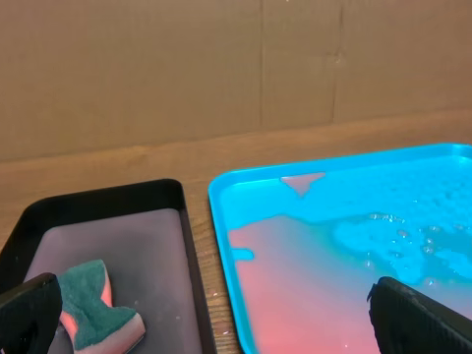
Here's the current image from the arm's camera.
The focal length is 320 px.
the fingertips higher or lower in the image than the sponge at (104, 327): higher
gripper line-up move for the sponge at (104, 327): 8.4 centimeters left, then 13.4 centimeters down
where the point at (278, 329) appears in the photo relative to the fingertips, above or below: below
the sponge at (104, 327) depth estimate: 23.9 centimeters
